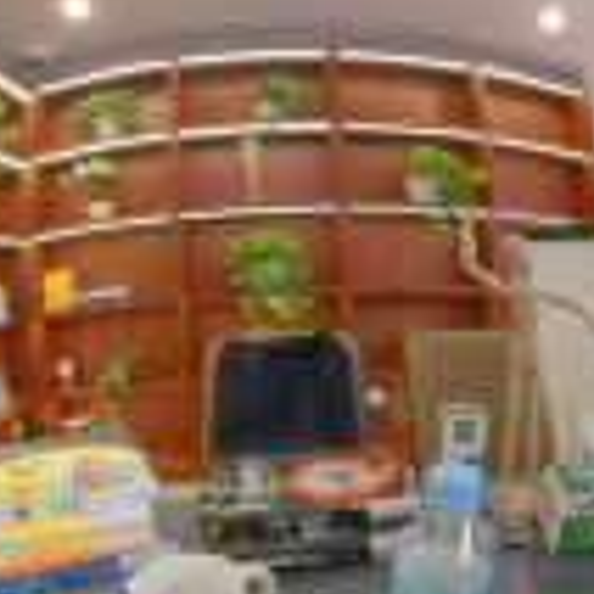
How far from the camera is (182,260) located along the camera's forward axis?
241.0 centimetres

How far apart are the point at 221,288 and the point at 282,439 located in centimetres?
159.8

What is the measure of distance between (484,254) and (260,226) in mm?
1213

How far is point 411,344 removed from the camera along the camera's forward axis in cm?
112.5

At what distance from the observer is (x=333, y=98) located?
2389 millimetres

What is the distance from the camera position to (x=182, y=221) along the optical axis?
7.819 feet

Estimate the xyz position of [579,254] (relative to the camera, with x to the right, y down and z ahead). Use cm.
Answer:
(73.8, -15.3, 113.5)

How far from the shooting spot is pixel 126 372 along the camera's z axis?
2489 mm

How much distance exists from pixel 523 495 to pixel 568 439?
81.3cm

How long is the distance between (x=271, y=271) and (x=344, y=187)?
1.832 ft

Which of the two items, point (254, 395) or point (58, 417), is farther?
point (58, 417)

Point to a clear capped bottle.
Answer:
(451, 557)

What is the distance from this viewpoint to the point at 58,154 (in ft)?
7.55

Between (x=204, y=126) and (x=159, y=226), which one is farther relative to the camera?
(x=159, y=226)

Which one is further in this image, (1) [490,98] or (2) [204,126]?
(1) [490,98]

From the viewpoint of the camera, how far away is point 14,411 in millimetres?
2132

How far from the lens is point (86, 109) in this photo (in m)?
2.30

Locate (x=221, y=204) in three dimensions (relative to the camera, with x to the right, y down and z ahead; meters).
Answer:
(-0.387, -0.499, 2.540)
